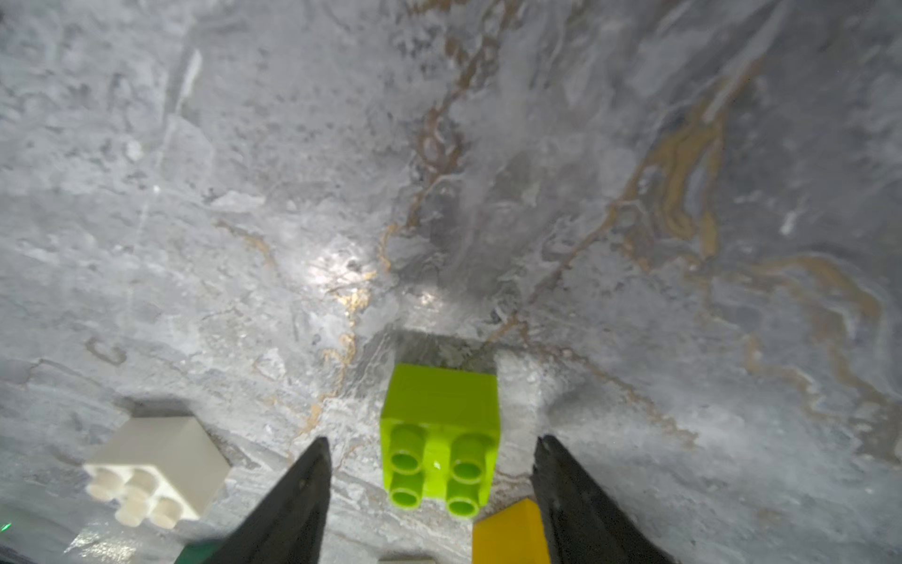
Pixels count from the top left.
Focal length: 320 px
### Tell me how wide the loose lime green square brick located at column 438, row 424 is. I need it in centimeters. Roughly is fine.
Around 3 cm across.

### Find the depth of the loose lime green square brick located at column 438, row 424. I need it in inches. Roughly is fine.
Estimated at 3 in.

